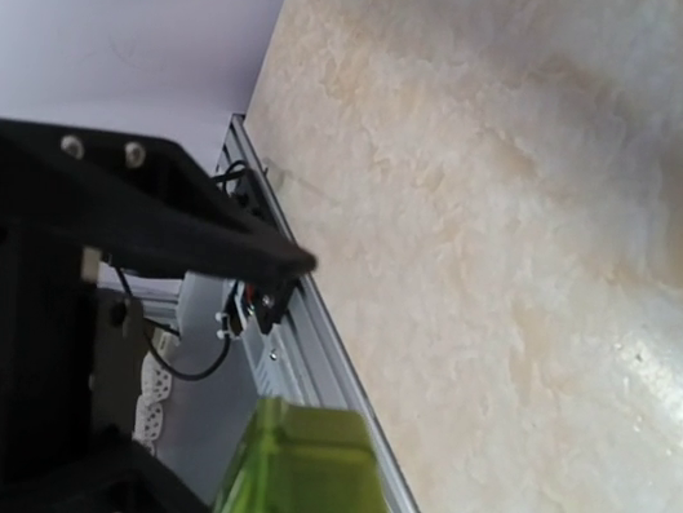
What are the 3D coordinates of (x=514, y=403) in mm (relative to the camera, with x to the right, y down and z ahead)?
(82, 69, 302)

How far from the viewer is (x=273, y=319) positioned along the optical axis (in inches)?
22.04

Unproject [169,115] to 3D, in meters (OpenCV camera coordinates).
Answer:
(-0.205, -0.169, 0.765)

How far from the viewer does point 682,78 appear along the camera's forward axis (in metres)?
0.24

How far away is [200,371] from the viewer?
74.9cm

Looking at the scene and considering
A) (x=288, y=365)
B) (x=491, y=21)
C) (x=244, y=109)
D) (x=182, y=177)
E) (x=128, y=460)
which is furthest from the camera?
(x=244, y=109)

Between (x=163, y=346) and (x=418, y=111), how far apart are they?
23.65 inches

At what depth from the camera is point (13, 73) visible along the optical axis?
0.67 m

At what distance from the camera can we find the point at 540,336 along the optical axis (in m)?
0.29

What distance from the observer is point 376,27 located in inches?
18.79

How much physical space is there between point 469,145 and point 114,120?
1.726ft

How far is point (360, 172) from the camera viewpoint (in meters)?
0.47

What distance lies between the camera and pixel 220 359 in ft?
2.15

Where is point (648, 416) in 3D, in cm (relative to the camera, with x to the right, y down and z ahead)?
(11.7, 6.1, 23.5)

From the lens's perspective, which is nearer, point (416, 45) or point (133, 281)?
point (416, 45)

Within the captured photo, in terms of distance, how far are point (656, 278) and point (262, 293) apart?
0.39 m

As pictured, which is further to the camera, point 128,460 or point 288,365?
point 288,365

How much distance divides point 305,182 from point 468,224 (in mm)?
233

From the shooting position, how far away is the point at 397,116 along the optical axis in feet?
1.43

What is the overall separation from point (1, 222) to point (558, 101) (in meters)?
0.25

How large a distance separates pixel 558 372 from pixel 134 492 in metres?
0.18

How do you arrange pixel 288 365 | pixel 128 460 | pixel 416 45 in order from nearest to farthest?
pixel 128 460 < pixel 416 45 < pixel 288 365

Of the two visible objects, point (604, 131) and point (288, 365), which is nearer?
point (604, 131)
